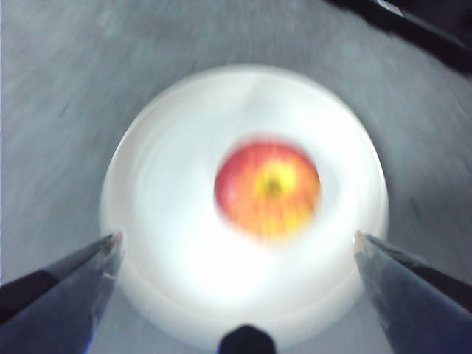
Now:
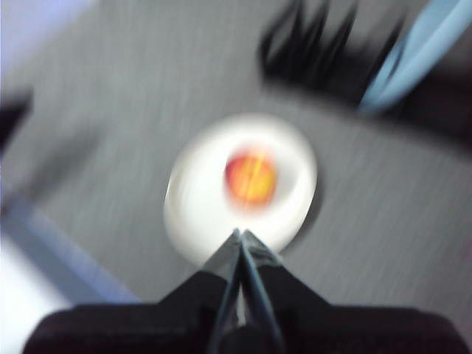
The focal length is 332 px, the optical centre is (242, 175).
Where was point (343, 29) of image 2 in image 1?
out of view
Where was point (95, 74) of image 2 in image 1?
out of view
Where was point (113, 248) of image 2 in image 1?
[21, 266]
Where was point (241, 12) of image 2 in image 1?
out of view
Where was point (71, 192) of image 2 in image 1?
out of view
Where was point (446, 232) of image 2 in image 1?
out of view
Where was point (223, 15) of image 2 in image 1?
out of view
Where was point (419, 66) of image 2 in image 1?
out of view
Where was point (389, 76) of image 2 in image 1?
out of view
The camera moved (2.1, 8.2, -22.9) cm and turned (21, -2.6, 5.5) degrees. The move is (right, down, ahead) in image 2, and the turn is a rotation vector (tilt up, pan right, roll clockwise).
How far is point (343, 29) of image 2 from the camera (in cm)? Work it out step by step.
In image 1: out of view, so can't triangulate
Depth by eye: about 50.3 cm
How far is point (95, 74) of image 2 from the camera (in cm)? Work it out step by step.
In image 1: out of view, so can't triangulate
Depth by eye: about 70.5 cm
